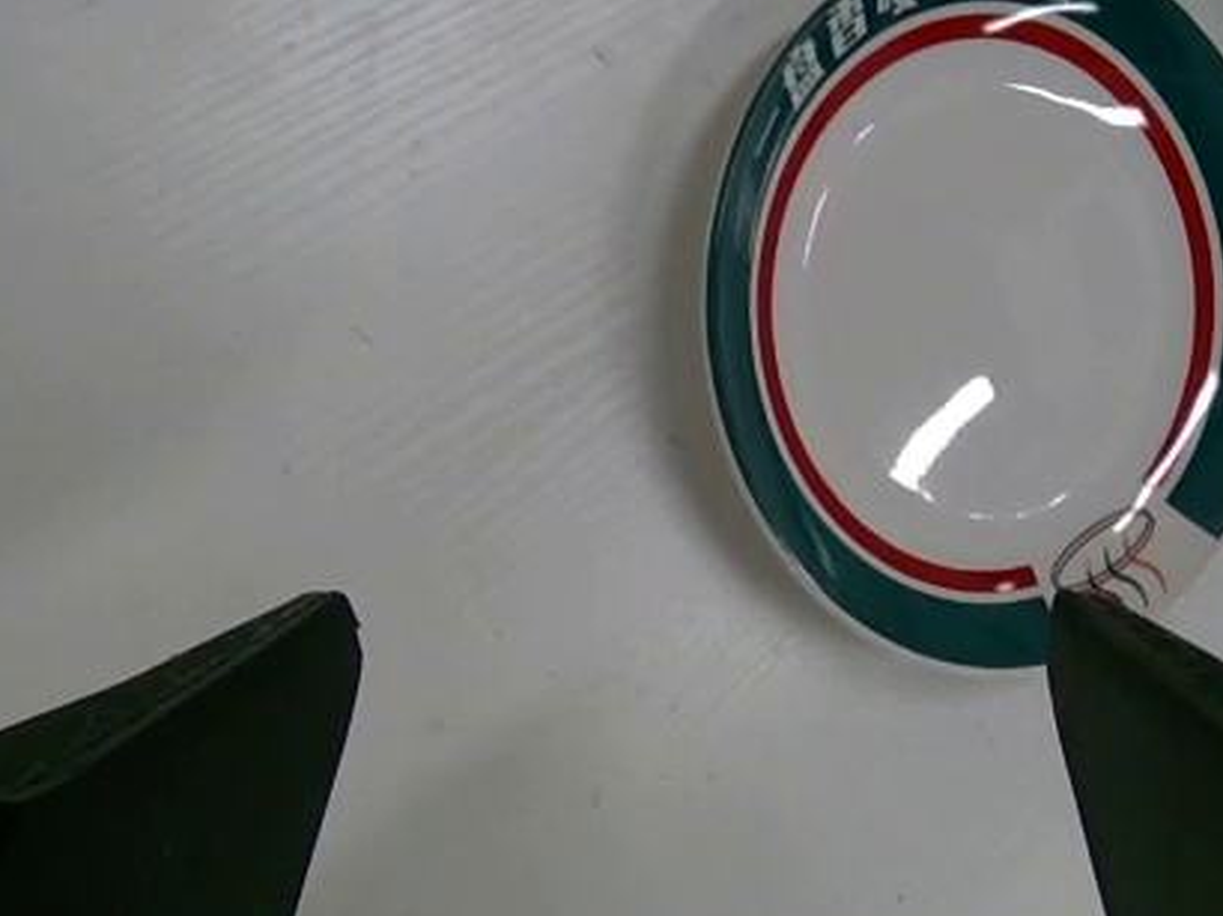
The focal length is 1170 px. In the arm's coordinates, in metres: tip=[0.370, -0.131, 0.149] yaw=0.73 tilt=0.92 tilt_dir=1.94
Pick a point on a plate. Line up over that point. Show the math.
Plate: pixel (1000, 278)
Spot straight below the gripper: (472, 536)
Error right in the image ≈ 0.148 m
Error up in the image ≈ 0.065 m
Image right, in the arm's axes = (cos(yaw), sin(yaw)) = (cos(0.73), sin(0.73)) = (0.745, 0.667)
Image up, in the arm's axes = (-sin(yaw), cos(yaw)) = (-0.667, 0.745)
Move = error right × image right + error up × image up = 0.148 × (0.745, 0.667) + 0.065 × (-0.667, 0.745) = (0.067, 0.147) m
Target = tip + move = (0.370, -0.131) + (0.067, 0.147) = (0.437, 0.016) m
Distance to move = √(0.067² + 0.147²) = 0.162 m
Lined up before the move (within 0.02 m)? 0.162 ≥ 0.02, so no
